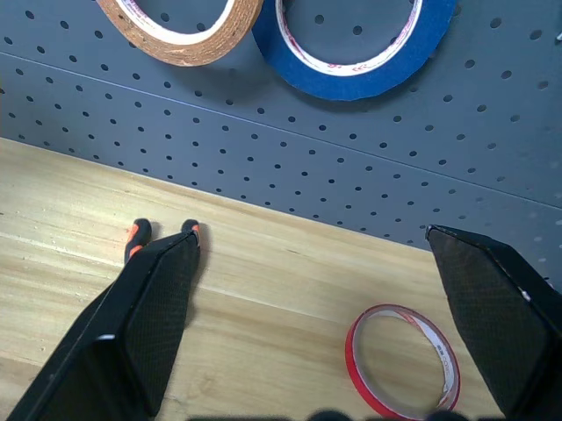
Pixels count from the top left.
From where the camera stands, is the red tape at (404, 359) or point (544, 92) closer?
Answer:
point (544, 92)
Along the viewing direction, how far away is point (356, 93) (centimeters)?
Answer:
22 cm
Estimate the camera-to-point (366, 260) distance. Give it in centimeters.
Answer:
31 cm
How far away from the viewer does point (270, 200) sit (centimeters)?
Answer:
34 cm
